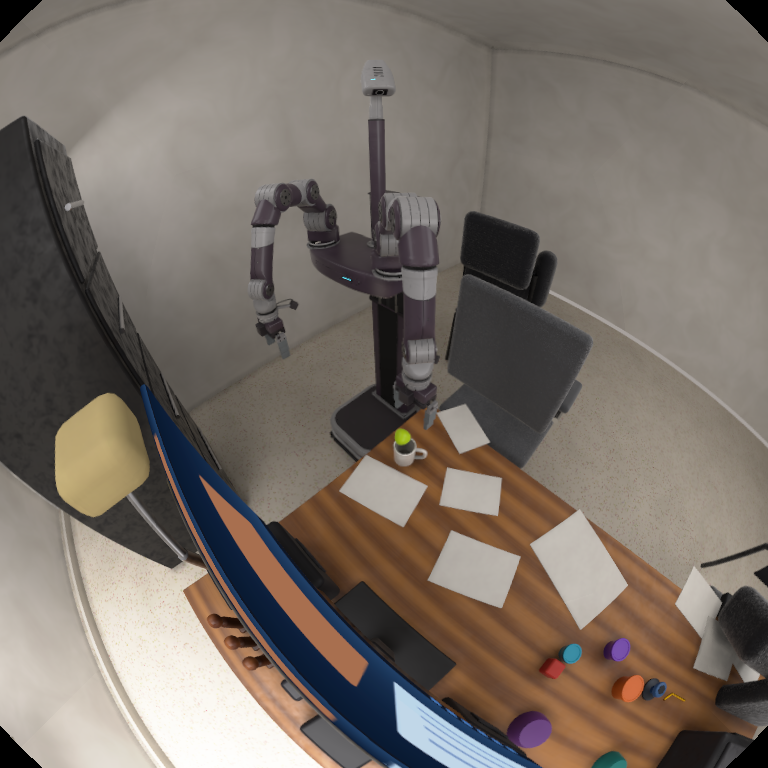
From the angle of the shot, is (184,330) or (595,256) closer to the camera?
(184,330)

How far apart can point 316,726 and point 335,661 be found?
65.9cm

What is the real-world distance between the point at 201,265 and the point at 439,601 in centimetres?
203.6

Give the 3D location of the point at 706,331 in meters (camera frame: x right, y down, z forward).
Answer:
(3.295, -0.536, 1.894)

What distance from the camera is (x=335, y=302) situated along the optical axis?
259.0 cm

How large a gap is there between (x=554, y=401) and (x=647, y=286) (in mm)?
2753

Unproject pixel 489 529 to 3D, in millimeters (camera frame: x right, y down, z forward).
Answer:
(302, 417, 785)

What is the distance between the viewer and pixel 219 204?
4.741 feet

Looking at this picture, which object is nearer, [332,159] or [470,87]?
[332,159]

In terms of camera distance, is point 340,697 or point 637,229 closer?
point 340,697

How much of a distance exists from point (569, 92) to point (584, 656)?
3.977 meters

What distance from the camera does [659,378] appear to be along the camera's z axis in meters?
2.208

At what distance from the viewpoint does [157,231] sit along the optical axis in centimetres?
126.1

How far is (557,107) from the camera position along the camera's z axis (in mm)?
1855

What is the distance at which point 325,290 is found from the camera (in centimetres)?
243.8

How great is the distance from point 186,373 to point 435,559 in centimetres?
199.5

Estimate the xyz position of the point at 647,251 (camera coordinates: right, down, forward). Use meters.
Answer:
(2.616, -1.316, 2.085)

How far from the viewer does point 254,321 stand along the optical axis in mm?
2107

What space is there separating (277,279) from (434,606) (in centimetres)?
213.3

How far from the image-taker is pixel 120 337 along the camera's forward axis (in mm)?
737

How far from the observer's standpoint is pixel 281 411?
6.736 ft

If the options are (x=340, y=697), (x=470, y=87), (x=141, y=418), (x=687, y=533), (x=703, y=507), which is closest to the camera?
(x=340, y=697)

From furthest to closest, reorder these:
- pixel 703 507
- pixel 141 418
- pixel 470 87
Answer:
pixel 470 87 > pixel 703 507 > pixel 141 418
